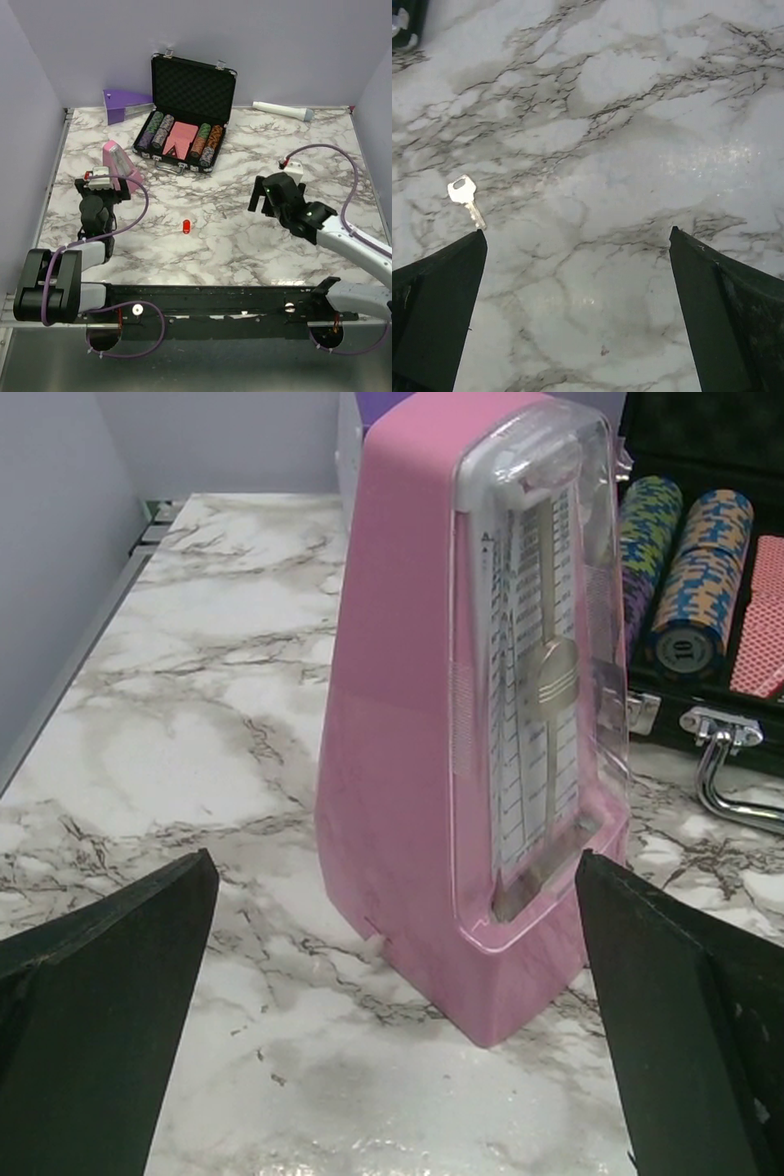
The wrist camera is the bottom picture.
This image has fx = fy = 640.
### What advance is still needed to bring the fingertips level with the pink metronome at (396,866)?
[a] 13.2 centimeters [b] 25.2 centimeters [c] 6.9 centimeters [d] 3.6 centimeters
d

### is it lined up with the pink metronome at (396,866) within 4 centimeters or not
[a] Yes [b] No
b

